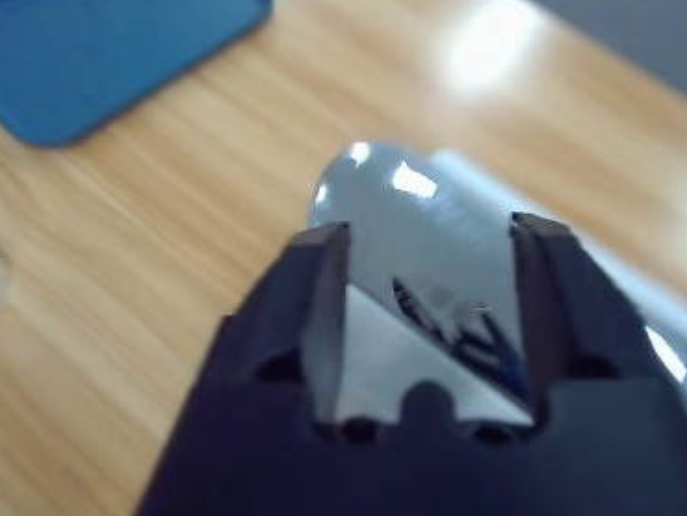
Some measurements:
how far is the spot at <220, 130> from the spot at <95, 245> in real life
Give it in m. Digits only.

0.12

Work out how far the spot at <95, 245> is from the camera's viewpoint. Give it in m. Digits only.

0.41

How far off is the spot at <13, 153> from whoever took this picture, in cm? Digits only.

45

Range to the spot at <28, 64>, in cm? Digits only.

48

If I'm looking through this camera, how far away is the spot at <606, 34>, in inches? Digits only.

59

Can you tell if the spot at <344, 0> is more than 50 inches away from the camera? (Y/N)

N

